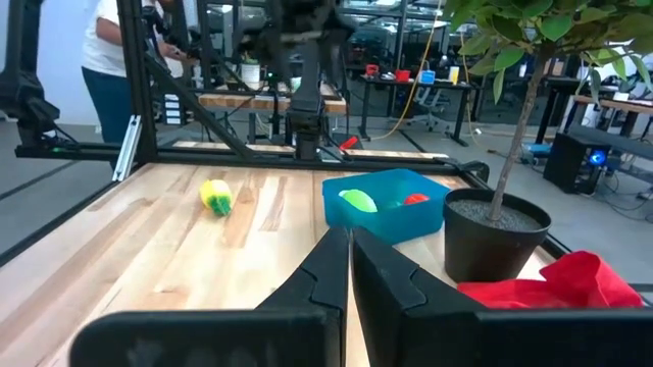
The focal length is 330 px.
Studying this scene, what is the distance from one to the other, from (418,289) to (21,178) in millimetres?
3390

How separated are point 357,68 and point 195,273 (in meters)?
4.155

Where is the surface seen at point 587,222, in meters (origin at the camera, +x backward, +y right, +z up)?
(-2.528, 2.025, -0.318)

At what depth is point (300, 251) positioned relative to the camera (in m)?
0.459

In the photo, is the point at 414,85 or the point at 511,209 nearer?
the point at 511,209

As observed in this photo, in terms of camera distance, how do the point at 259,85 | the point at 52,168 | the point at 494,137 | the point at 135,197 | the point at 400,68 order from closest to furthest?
the point at 135,197
the point at 259,85
the point at 52,168
the point at 400,68
the point at 494,137

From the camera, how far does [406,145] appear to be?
13.330ft

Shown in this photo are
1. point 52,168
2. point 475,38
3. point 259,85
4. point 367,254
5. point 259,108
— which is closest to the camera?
point 367,254

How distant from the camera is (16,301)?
338mm

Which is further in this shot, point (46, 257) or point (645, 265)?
point (645, 265)

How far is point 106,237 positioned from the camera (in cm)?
45.6

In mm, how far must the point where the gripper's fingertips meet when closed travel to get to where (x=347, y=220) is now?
360

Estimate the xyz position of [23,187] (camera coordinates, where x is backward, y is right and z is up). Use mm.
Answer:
(-2364, -2167, -40)

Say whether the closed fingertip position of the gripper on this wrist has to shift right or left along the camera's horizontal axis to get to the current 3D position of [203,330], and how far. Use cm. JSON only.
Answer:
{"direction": "left", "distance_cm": 2.3}

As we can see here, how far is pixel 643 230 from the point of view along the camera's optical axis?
246.0 centimetres

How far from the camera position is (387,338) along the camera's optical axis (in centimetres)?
7.1

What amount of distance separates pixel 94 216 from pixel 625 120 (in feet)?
14.261

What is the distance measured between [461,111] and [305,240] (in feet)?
15.581

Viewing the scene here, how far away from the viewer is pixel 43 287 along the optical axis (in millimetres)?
357

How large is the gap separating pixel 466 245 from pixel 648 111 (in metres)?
3.307

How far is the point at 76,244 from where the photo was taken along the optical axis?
0.436 m

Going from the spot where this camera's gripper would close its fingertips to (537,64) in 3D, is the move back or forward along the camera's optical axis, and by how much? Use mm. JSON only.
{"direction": "forward", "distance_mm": 193}

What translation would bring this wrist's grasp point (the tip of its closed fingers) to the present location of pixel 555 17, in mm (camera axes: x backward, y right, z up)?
(-147, 170, 146)

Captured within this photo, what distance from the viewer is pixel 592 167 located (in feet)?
9.772

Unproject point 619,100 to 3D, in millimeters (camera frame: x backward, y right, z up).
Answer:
(-3016, 2717, 747)

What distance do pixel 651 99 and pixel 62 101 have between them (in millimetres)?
5835
